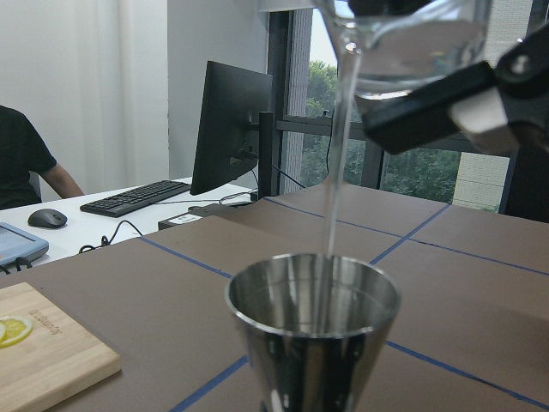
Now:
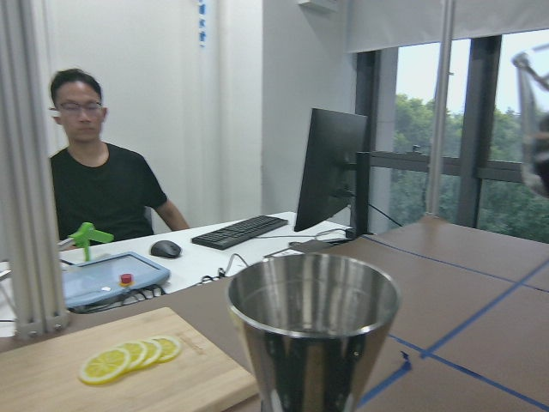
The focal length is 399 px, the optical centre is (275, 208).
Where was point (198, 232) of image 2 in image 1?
[90, 199]
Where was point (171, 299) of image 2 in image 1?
[33, 274]
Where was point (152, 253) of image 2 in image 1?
[30, 224]
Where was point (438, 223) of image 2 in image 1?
[339, 184]
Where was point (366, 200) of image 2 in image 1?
[270, 162]
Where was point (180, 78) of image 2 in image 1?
[73, 28]
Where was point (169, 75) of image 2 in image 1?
[59, 24]
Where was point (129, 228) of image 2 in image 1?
[8, 197]
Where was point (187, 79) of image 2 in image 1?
[81, 30]
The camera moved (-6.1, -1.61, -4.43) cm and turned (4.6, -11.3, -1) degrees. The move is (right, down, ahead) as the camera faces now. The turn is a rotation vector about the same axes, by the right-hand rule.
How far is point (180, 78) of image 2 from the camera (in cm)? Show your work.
In image 1: (73, 28)
Lens distortion: small
Without the rotation = (73, 28) rotated by (-4.6, 11.3, 1) degrees = (171, 74)
Disparity in x = 171 - 180 = -9 px, too small to triangulate
Depth by eye ≈ 277.3 cm
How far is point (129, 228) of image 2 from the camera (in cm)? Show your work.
In image 1: (8, 197)
Lens distortion: small
Without the rotation = (8, 197) rotated by (-4.6, 11.3, 1) degrees = (110, 225)
Disparity in x = 110 - 129 = -19 px
Pixels from centre = 110 - 275 = -165 px
Depth = (focal length × move right - pixels from centre × move ahead) / disparity = (399 × (-6.1) - (-165) × (-4.43)) / (-19) = (-2433.9 - 730.95) / (-19) = -3164.85 / (-19) = 166.6 cm
